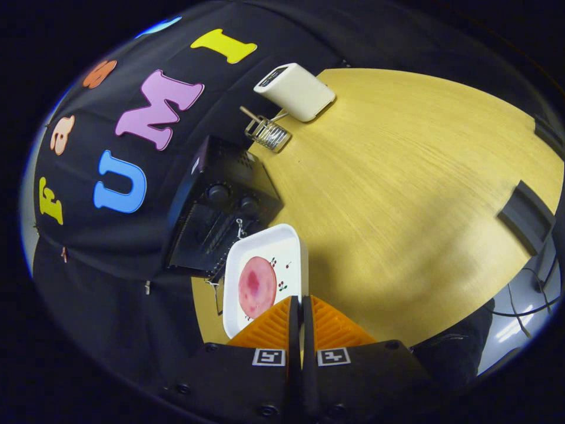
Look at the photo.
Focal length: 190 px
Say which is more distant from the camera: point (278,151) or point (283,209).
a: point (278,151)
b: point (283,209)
a
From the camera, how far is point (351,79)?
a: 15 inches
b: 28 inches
a
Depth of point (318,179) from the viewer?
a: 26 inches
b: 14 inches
b
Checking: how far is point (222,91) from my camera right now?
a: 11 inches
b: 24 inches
b
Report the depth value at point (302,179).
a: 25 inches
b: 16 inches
b
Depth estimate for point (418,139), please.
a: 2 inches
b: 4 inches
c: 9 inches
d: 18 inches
c
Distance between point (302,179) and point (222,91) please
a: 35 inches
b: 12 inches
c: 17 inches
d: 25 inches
d
